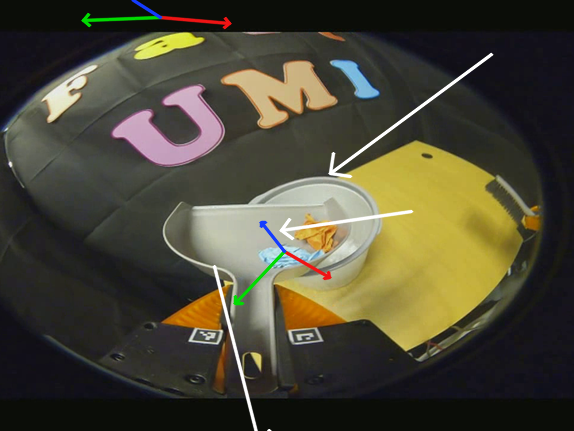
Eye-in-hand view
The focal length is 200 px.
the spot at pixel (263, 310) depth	107 millimeters.
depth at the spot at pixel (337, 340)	65 millimeters.
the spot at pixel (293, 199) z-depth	328 millimeters.
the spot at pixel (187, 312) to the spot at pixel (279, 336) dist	54 millimeters.
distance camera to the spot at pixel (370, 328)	71 millimeters.
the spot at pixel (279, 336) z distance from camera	73 millimeters.
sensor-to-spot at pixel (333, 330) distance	73 millimeters.
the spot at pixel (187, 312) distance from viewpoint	85 millimeters.
